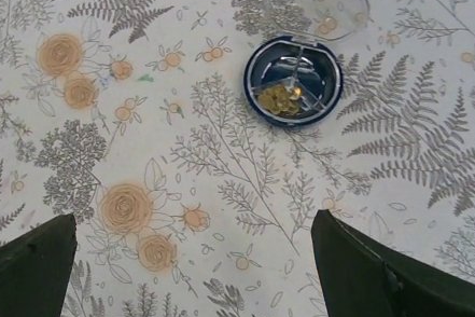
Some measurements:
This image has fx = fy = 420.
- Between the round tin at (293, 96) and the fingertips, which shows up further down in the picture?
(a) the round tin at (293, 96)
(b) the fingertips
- (b) the fingertips
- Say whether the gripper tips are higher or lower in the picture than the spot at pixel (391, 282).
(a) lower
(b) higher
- (b) higher
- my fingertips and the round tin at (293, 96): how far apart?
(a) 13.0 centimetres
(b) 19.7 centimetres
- (b) 19.7 centimetres
